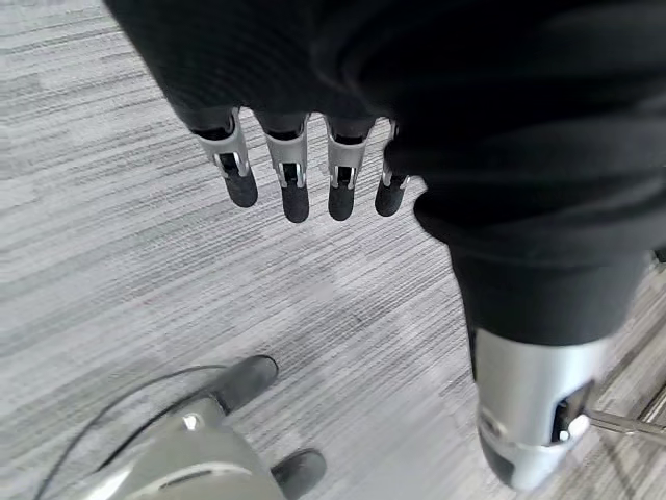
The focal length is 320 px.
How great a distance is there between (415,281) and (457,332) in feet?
0.462

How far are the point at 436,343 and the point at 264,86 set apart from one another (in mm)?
658

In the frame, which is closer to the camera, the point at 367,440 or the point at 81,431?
the point at 81,431

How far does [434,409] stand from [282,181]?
0.621 meters

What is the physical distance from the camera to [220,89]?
74 millimetres

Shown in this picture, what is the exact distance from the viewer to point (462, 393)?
0.671 m

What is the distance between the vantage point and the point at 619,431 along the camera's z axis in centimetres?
77.5

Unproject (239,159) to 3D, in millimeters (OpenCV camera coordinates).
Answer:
(-42, -46, 137)

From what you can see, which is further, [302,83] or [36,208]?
[36,208]

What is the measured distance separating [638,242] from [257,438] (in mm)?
599

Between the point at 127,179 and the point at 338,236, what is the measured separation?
0.371 meters

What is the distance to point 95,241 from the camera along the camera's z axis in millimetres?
513

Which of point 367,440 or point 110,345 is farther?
point 367,440

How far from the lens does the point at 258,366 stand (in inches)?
21.55

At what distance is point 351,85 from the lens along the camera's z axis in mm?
62

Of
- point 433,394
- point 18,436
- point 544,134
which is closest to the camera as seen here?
point 544,134

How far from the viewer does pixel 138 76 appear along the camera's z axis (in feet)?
1.882

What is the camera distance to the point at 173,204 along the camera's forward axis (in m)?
0.554

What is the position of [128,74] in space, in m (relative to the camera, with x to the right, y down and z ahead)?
(-0.370, -0.340, 0.570)

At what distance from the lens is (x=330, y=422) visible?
0.582 metres

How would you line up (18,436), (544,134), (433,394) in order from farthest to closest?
1. (433,394)
2. (18,436)
3. (544,134)

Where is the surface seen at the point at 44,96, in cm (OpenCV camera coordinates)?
(-48.3, -28.1, 52.7)

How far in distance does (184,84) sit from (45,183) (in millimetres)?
613
